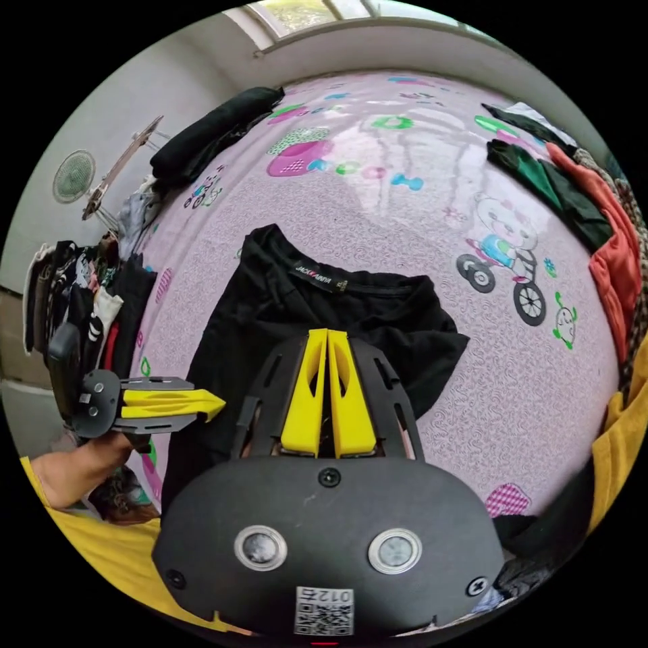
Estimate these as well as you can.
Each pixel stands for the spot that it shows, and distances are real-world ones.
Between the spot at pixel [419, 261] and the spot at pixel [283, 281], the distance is 14.4 cm.
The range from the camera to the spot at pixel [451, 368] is 13.3 cm.
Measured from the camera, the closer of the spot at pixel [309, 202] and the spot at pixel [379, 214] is the spot at pixel [379, 214].
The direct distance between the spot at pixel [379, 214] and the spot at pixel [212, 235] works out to 28.7 cm.
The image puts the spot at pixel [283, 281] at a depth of 19.5 cm.
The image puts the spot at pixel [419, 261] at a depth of 17.6 cm.
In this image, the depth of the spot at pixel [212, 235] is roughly 28.7 cm.
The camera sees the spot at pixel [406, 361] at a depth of 14.7 cm.
